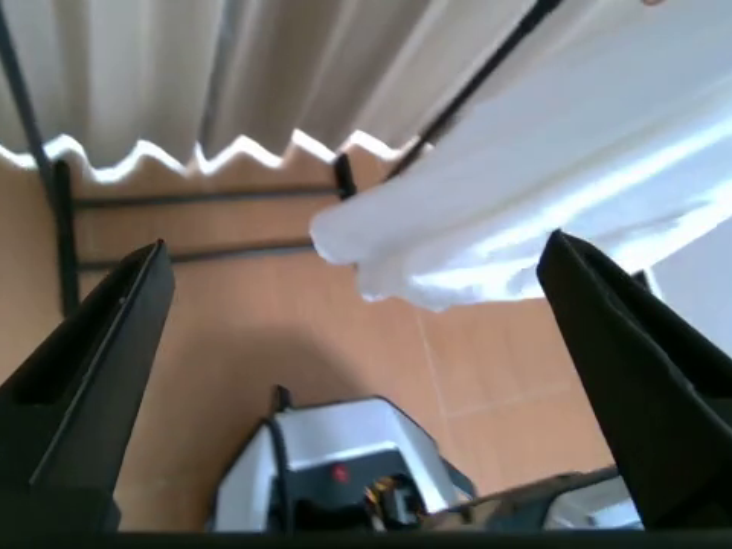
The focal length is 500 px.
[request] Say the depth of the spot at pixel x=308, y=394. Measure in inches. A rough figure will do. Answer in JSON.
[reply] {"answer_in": 49}
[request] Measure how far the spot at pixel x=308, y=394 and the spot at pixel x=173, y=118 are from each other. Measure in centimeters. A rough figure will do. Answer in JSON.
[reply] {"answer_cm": 75}
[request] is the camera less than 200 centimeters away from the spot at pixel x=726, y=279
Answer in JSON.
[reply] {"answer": true}
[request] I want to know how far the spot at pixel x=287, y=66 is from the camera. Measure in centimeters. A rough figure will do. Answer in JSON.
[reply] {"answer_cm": 109}
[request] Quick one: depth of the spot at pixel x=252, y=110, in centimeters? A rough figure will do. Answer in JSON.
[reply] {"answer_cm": 124}
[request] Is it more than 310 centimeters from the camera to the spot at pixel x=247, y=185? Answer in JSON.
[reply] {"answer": false}
